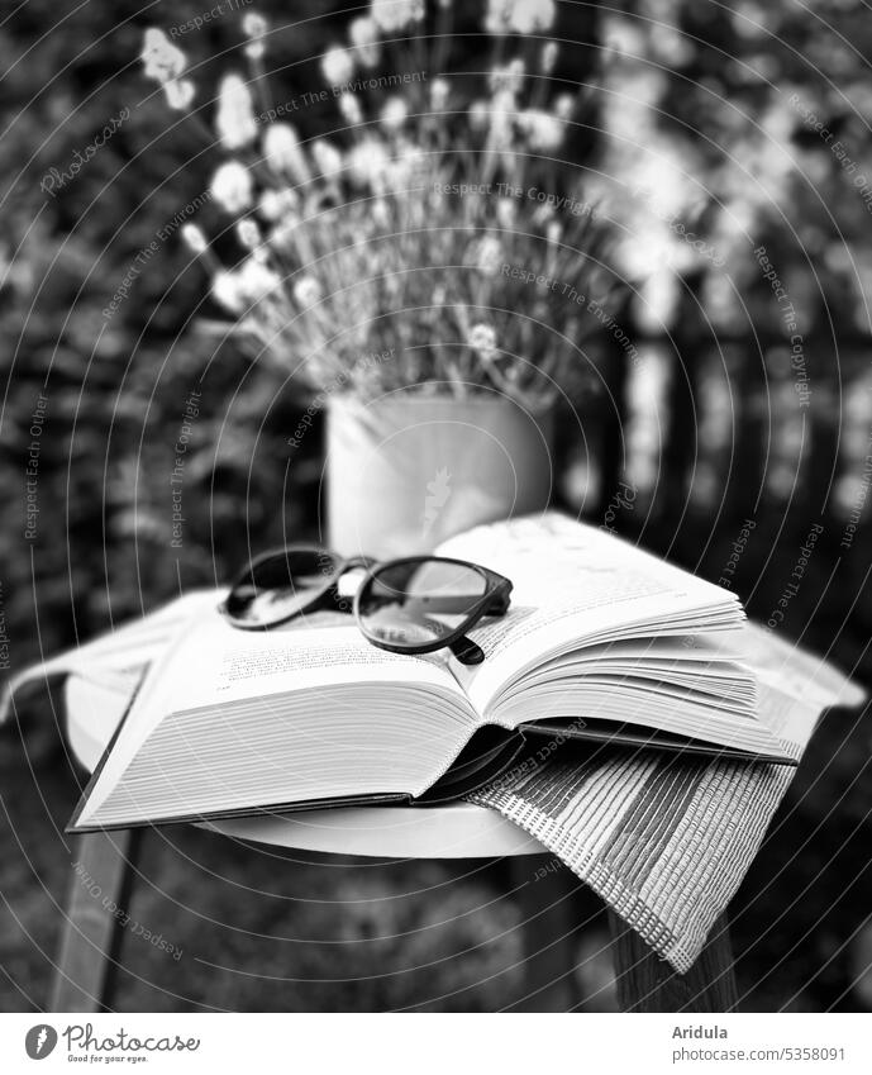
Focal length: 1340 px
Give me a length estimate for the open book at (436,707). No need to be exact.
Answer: Around 0.26 meters
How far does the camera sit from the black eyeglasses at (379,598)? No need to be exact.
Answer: Around 0.67 meters
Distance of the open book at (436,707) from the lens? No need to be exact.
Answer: Around 0.53 meters
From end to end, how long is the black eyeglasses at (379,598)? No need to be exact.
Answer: Around 0.14 meters
